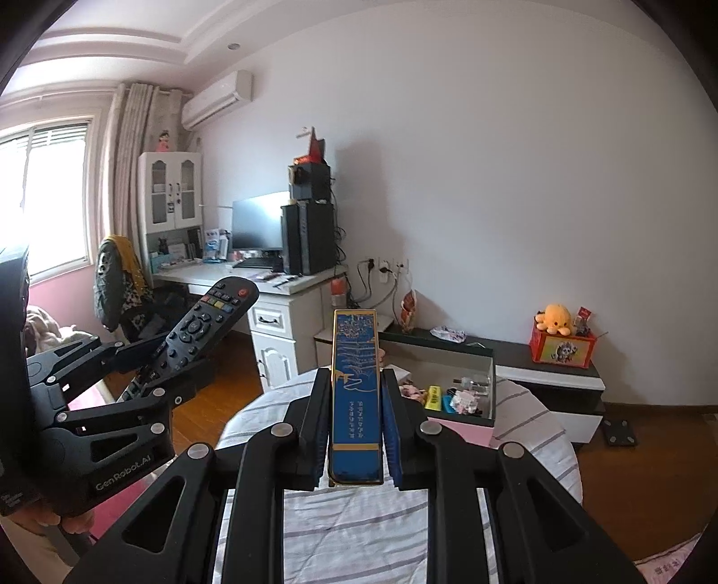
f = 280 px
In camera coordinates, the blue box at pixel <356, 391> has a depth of 10.0 cm.
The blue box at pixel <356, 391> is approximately 1.7 cm in width.
